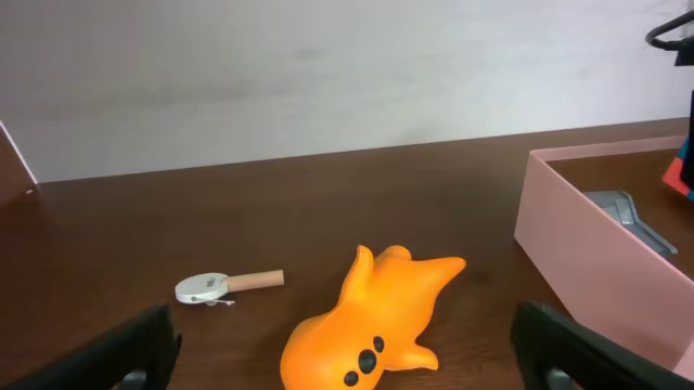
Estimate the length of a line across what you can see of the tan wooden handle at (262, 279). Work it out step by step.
True size ≈ 5.3 cm
Edge pixels: (227, 284), (283, 277)
Size in the image = sqrt((283 - 227)^2 + (284 - 277)^2) = 56 px
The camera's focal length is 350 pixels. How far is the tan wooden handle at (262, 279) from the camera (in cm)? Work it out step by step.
Distance = focal length * true size / size in the image = 350 * 5.3 / 56 = 33.1 cm
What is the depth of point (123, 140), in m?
0.595
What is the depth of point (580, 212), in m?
0.260
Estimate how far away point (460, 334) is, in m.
0.282
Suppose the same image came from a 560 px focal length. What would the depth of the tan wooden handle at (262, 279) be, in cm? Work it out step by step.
Distance = focal length * true size / size in the image = 560 * 5.3 / 56 = 53.0 cm
